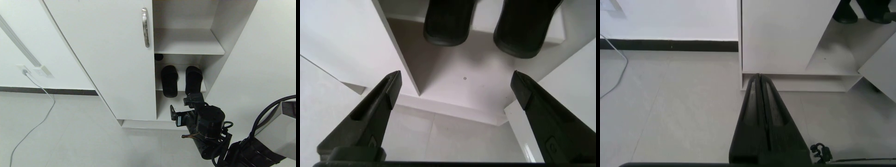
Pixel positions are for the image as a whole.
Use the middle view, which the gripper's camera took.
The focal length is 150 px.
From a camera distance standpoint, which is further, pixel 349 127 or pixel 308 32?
pixel 308 32

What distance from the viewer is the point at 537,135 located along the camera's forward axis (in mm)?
97

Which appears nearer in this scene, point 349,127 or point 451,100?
point 349,127

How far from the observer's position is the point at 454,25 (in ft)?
0.810

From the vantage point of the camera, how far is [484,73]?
18.51 inches

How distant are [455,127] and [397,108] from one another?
237 mm

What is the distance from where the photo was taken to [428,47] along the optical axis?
514 mm

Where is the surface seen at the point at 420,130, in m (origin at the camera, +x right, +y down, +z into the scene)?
(-0.099, 0.176, 0.557)

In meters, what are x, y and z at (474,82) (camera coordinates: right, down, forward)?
(0.082, 0.001, 0.461)

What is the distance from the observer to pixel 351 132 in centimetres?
7.2

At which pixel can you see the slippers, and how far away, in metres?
(448, 18), 0.252 metres

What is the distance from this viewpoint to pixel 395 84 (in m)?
0.118

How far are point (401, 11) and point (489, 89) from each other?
0.309 m

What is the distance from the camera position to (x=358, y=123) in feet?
0.252

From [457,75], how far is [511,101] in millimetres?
174

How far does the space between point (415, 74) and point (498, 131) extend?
14.08 inches

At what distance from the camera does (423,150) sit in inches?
20.84

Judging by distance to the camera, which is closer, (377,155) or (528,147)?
(377,155)
